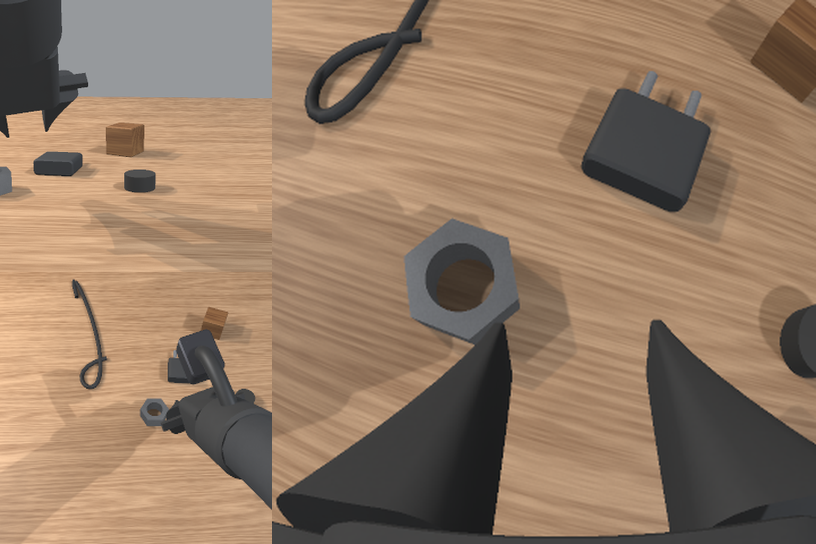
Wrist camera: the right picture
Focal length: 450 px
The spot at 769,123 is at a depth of 0.168 m.
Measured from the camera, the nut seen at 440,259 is 0.138 m away.
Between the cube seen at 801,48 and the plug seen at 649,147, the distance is 0.088 m.
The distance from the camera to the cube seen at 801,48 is 0.150 m.
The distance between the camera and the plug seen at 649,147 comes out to 0.145 m.
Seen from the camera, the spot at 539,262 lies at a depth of 0.149 m.
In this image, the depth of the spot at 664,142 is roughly 0.146 m.
